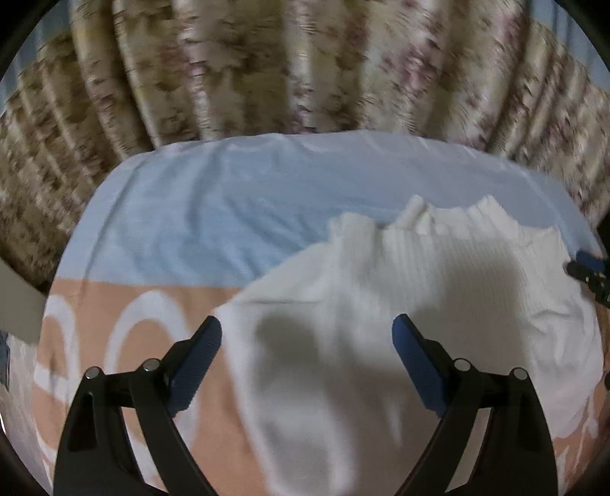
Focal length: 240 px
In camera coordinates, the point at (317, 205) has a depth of 229 millimetres.
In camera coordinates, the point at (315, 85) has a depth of 400 millimetres.
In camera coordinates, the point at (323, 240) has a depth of 206 millimetres.
